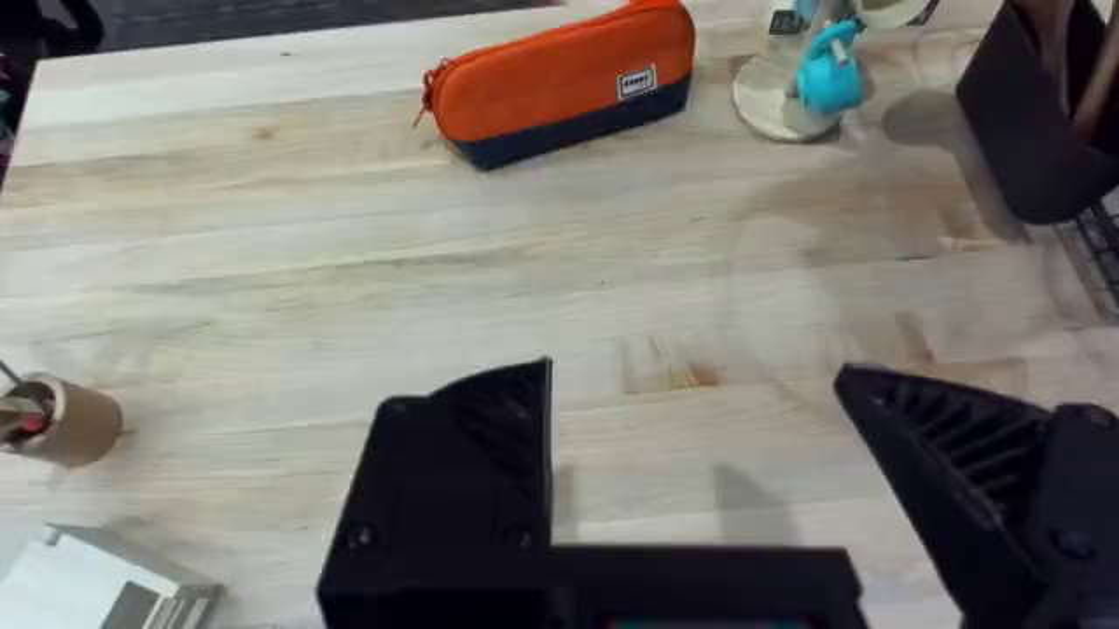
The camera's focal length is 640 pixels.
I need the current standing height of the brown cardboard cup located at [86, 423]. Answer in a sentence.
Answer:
I'd say 2.2 inches.
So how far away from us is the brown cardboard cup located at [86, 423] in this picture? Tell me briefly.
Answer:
Roughly 18.7 inches from the viewpoint.
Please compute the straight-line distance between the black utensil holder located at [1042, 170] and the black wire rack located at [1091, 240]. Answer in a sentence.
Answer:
I'd say 4.7 inches.
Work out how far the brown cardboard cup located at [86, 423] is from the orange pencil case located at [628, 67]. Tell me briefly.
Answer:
Looks like 20.0 inches.
